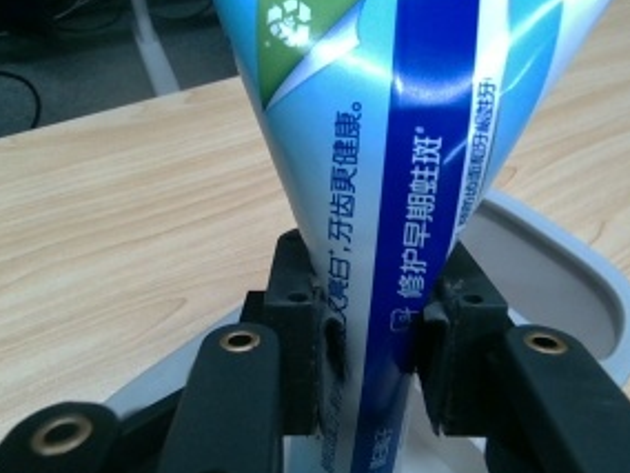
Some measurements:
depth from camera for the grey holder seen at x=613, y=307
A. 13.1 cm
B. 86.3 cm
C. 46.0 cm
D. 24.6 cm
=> A. 13.1 cm
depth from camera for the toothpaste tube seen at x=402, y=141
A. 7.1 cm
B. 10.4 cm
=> A. 7.1 cm
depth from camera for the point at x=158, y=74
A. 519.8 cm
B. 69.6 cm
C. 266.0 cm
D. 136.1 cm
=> D. 136.1 cm
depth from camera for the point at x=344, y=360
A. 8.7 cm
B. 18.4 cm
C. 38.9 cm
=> A. 8.7 cm
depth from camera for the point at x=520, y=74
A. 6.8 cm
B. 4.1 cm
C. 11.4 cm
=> A. 6.8 cm
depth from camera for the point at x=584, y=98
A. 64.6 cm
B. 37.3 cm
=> B. 37.3 cm
